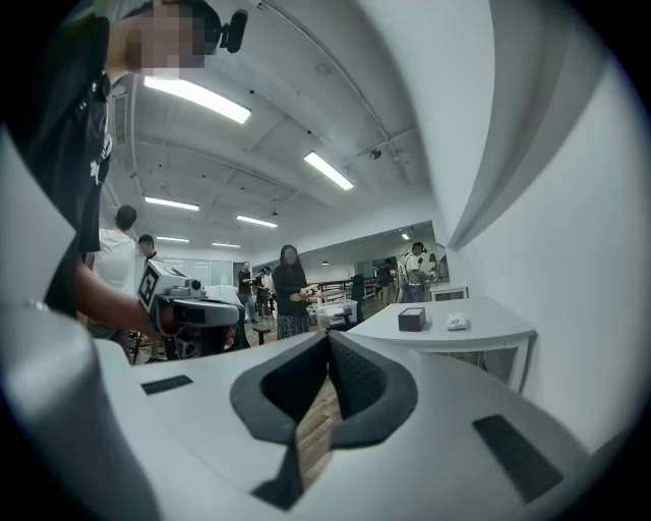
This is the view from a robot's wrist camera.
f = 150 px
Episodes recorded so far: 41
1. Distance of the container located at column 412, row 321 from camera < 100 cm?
Yes.
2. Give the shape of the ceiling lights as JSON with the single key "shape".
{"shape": "rectangular"}
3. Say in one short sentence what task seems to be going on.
People seem to be operating or testing hand-held gripper devices in a large indoor room.
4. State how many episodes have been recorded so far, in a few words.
41 episodes
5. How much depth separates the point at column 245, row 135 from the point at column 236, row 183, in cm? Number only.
143
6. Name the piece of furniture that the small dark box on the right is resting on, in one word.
table
